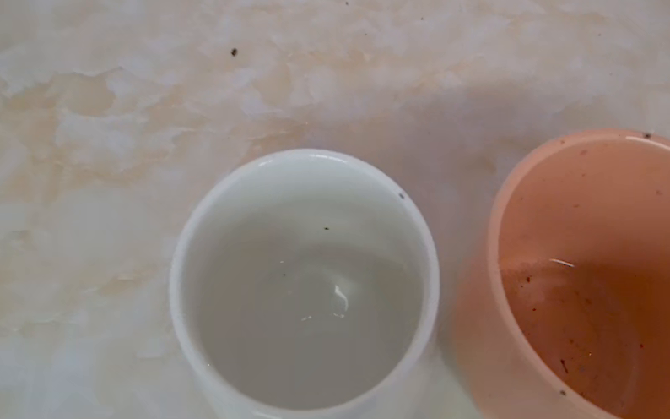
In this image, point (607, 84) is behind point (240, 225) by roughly 11 centimetres.
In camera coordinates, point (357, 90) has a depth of 30 centimetres.
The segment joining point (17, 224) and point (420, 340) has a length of 21 centimetres.
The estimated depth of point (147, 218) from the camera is 28 centimetres.
